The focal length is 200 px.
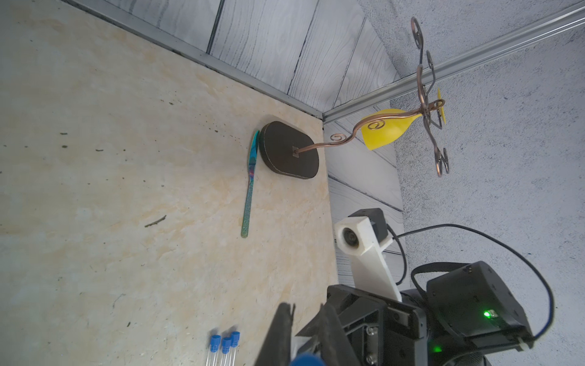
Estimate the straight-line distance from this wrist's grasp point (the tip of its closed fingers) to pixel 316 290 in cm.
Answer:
54.0

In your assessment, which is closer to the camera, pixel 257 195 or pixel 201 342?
pixel 201 342

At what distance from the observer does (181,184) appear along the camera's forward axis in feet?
1.071

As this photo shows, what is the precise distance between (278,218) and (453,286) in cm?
36.2

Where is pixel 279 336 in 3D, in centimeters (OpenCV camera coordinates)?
(-0.7, 4.6, 7.0)

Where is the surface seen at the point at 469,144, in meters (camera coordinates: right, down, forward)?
(0.441, -0.121, 0.530)

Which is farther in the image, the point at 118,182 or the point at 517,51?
the point at 517,51

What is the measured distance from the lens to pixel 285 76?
512 mm

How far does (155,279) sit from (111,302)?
0.049m

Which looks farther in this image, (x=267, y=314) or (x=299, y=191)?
(x=299, y=191)

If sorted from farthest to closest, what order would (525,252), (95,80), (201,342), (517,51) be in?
(525,252) → (517,51) → (201,342) → (95,80)

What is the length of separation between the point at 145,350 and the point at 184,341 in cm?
5.1

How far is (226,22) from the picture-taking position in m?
0.349

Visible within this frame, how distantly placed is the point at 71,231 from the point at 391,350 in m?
0.346

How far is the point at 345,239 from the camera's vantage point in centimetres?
18.8

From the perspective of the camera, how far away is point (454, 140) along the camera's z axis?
0.550 m

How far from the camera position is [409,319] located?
160mm

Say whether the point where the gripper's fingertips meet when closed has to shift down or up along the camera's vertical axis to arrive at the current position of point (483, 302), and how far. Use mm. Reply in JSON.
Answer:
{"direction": "down", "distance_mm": 32}

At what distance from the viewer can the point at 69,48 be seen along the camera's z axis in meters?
0.242

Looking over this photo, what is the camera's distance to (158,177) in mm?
303

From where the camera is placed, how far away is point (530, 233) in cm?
46.8

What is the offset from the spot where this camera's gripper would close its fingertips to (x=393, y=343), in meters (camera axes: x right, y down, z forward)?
(0.075, 0.061, 0.068)

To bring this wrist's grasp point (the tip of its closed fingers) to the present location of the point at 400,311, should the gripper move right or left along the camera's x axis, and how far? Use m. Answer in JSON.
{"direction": "right", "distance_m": 0.082}

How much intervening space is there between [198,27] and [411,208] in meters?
0.653

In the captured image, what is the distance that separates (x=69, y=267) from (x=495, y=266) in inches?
31.60

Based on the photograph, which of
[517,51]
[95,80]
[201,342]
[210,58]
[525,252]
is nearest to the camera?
[95,80]

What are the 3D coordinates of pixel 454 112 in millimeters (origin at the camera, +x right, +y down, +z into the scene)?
(415, -205, 546)
